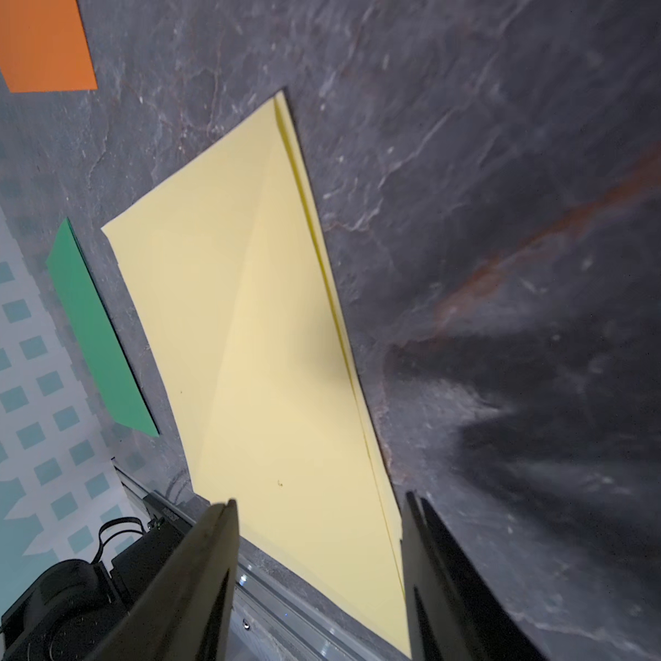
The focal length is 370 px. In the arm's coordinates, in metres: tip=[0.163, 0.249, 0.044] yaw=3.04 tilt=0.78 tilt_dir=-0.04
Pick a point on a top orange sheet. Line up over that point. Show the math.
Top orange sheet: at (38, 39)
Going straight down, the gripper lands at: (394, 452)
Gap right in the picture ≈ -0.254 m
Gap up in the picture ≈ 0.119 m
Picture right, in the arm's axes = (cos(yaw), sin(yaw)) = (cos(3.04), sin(3.04)) = (-0.995, 0.101)
Picture up, in the arm's axes = (-sin(yaw), cos(yaw)) = (-0.101, -0.995)
Move = gap right × picture right + gap up × picture up = -0.254 × (-0.995, 0.101) + 0.119 × (-0.101, -0.995) = (0.241, -0.144) m
Target = tip + move = (0.163, 0.249) + (0.241, -0.144) = (0.404, 0.105) m
Distance to move = √(0.241² + (-0.144)²) = 0.281 m
Lined up before the move (within 0.02 m)? 0.281 ≥ 0.02, so no
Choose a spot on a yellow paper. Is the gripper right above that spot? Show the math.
Yellow paper: at (218, 244)
Going straight down, the gripper lands at: (394, 452)
Gap right in the picture ≈ -0.086 m
Gap up in the picture ≈ 0.045 m
Picture right, in the arm's axes = (cos(yaw), sin(yaw)) = (cos(3.04), sin(3.04)) = (-0.995, 0.101)
Picture up, in the arm's axes = (-sin(yaw), cos(yaw)) = (-0.101, -0.995)
Move = gap right × picture right + gap up × picture up = -0.086 × (-0.995, 0.101) + 0.045 × (-0.101, -0.995) = (0.081, -0.053) m
Target = tip + move = (0.163, 0.249) + (0.081, -0.053) = (0.244, 0.196) m
Distance to move = √(0.081² + (-0.053)²) = 0.097 m
Lined up (within 0.02 m)? 0.097 ≥ 0.02, so no
